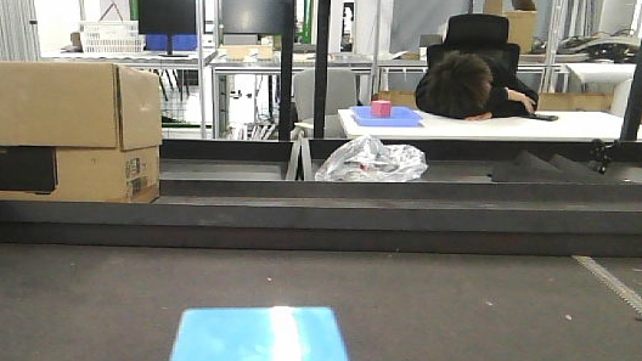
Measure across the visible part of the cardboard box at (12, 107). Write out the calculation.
Actual size ≈ 12.5 cm
Endpoints: (12, 144), (14, 62)
Apparent size = √((14 - 12)² + (144 - 62)²) = 82 px
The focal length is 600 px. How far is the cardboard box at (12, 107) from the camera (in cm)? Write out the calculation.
Distance from the camera = focal length × actual size / apparent size = 600 × 12.5 / 82 = 91.5 cm
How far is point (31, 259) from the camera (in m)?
0.939
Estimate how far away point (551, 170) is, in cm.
164.0
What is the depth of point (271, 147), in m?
1.776
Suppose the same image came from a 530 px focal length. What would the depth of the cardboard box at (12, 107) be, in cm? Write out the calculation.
Distance from the camera = focal length × actual size / apparent size = 530 × 12.5 / 82 = 80.8 cm
